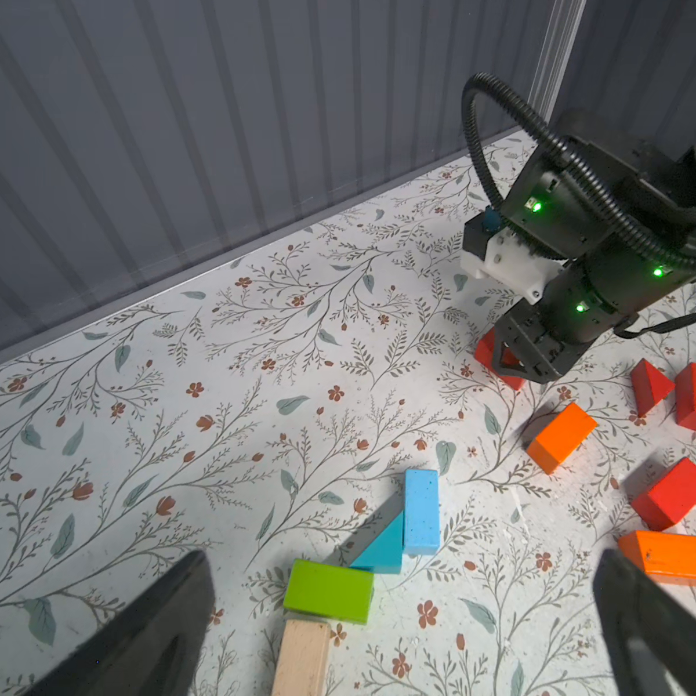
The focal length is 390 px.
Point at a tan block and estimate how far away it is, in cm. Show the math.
Position in the image: (302, 658)
Endpoints: (279, 656), (327, 662)
Apparent span = sqrt((327 - 279)^2 + (662 - 656)^2) = 48 px
Real span: about 3.2 cm
Depth = focal length * real span / apparent span = 390 * 3.2 / 48 = 26.0 cm
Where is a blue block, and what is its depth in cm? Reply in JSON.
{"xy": [421, 508], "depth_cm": 31.2}
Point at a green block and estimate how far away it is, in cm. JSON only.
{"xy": [330, 591], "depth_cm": 27.5}
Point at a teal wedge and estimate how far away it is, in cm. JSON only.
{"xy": [385, 545], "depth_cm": 29.5}
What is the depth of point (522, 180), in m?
0.231
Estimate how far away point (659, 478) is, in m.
0.357
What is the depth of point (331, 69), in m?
0.485
